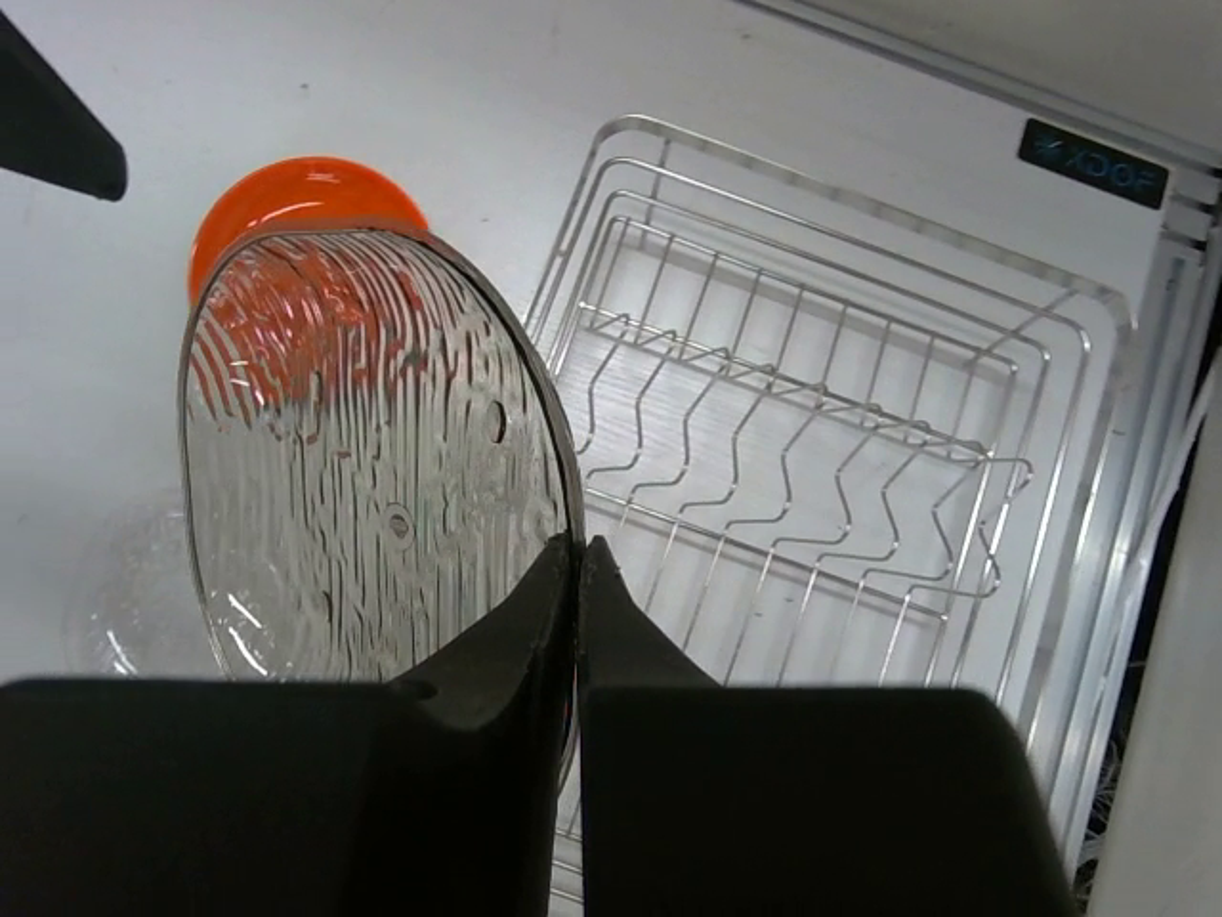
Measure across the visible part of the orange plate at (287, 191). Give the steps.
Physical span ≈ 12.7 cm
Edges: (194, 248), (391, 182)
Span in pixels = sqrt((391 - 194)^2 + (248 - 182)^2) = 208 px
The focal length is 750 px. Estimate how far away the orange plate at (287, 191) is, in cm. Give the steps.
Distance = focal length * physical span / span in pixels = 750 * 12.7 / 208 = 45.8 cm
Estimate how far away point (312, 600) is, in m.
0.204
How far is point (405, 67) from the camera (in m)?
0.504
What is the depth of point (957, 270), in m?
0.508
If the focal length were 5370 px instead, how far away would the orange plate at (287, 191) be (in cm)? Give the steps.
Distance = focal length * physical span / span in pixels = 5370 * 12.7 / 208 = 327.9 cm
